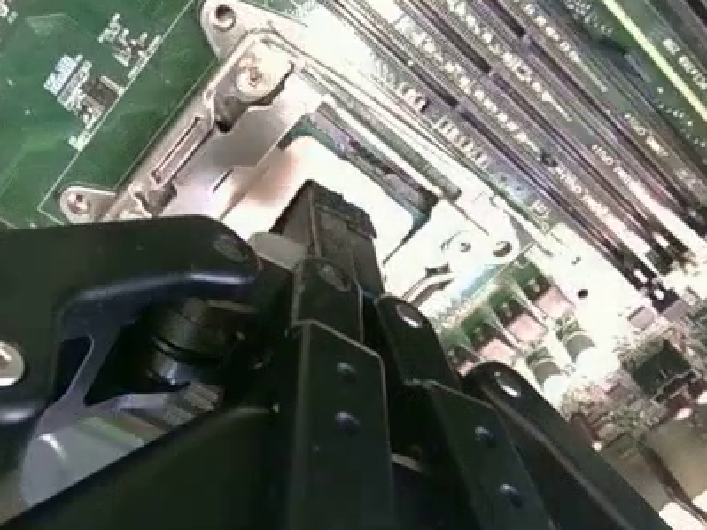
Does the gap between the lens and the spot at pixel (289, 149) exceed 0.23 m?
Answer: No.
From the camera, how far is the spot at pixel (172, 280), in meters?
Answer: 0.101
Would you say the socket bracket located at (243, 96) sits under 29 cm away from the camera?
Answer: Yes.
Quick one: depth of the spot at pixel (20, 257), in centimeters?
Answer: 8.5
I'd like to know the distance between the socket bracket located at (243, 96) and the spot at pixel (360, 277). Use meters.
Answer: 0.049
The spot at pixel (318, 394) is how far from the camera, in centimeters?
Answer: 8.8
